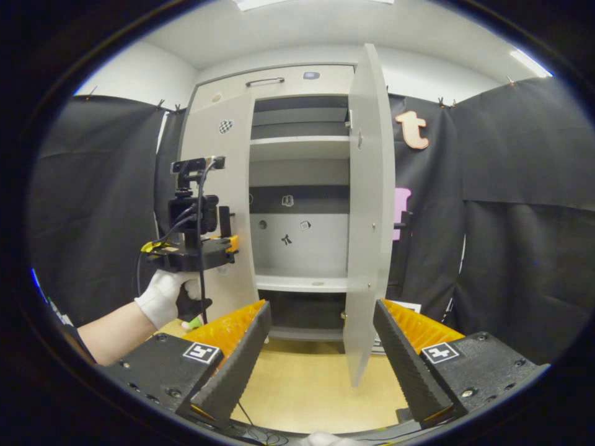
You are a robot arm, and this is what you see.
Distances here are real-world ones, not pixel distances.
<question>need distance the spot at pixel (305, 215) to the spot at pixel (432, 197)</question>
<answer>71.8 cm.</answer>
<question>Using depth, how far is the spot at pixel (265, 113) from the spot at pixel (260, 170)?</question>
<answer>27.6 cm.</answer>
<question>Could you estimate how far the spot at pixel (432, 197) is from the camera?</question>
<answer>89.4 cm.</answer>
<question>what is distance of the spot at pixel (468, 201) to the camera</question>
<answer>80.7 cm.</answer>
<question>From the spot at pixel (468, 201), how far is the spot at pixel (422, 133)?</question>
<answer>51.6 cm.</answer>
